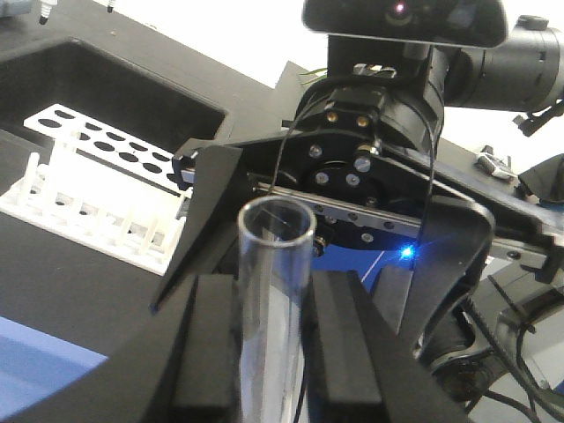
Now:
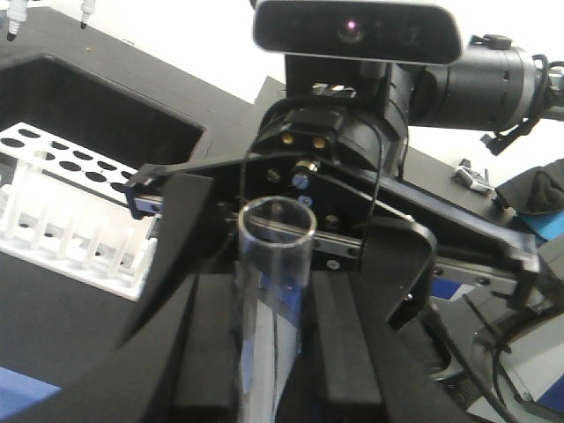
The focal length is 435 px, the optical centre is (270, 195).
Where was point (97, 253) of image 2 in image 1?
[129, 231]
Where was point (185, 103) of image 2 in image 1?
[208, 87]
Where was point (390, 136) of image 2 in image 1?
[428, 116]
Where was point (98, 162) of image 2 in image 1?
[130, 143]
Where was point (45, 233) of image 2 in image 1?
[80, 212]
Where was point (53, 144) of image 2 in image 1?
[87, 125]
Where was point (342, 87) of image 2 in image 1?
[380, 67]
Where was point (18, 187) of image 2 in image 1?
[54, 167]
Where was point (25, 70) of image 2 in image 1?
[54, 54]
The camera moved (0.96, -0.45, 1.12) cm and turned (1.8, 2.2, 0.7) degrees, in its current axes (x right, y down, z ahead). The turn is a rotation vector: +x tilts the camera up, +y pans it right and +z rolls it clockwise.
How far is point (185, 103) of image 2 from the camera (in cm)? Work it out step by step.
In image 1: (208, 87)
Lens distortion: small
Corrected for the turn = (208, 87) rotated by (-1.8, -2.2, -0.7) degrees = (190, 102)
Disparity in x = 190 - 185 = 5 px, too small to triangulate
Depth by eye ≈ 112.7 cm
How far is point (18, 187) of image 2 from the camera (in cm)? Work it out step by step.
In image 1: (54, 167)
Lens distortion: small
Corrected for the turn = (54, 167) rotated by (-1.8, -2.2, -0.7) degrees = (33, 183)
Disparity in x = 33 - 18 = 15 px
Pixels from centre = 33 - 270 = -237 px
Depth = (focal length × move right - pixels from centre × move ahead) / disparity = (435 × 0.96 - (-237) × 1.12) / 15 = (417.6 - (-265.44)) / 15 = 683.04 / 15 = 45.5 cm
